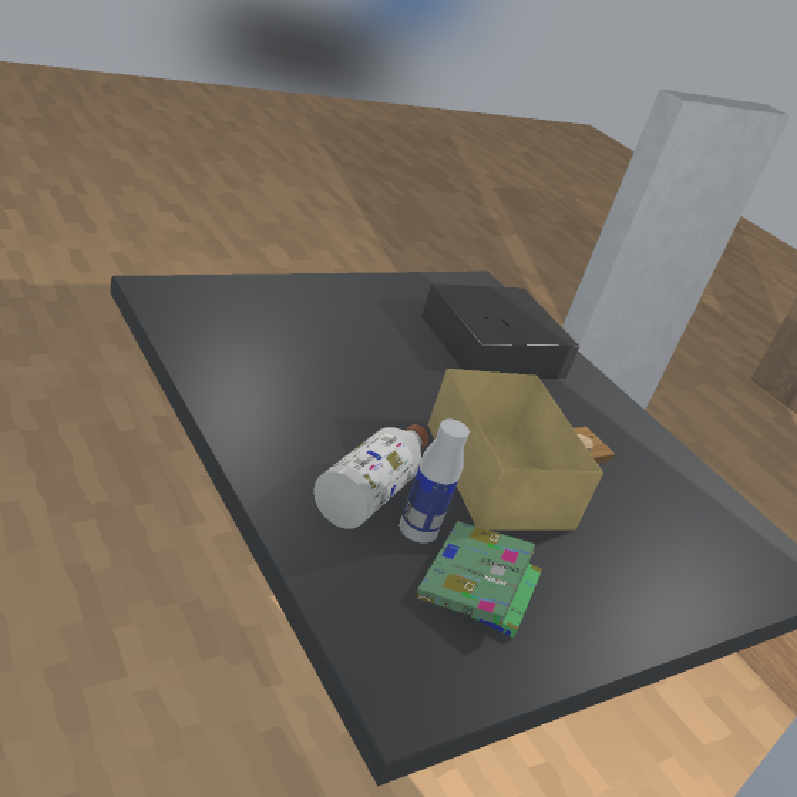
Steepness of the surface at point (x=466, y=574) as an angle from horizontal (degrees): 11 degrees
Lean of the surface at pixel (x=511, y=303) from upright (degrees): 90 degrees
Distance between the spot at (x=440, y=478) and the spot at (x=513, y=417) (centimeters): 29.0 cm
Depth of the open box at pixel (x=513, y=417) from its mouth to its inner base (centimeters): 8.4 cm
